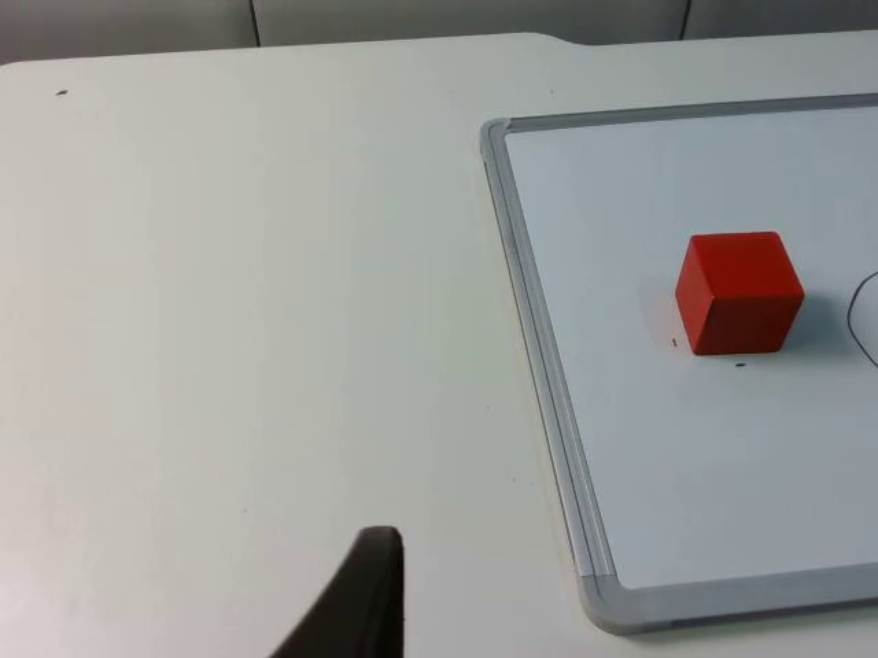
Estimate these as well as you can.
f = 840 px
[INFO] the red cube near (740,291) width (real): 2.9 inches
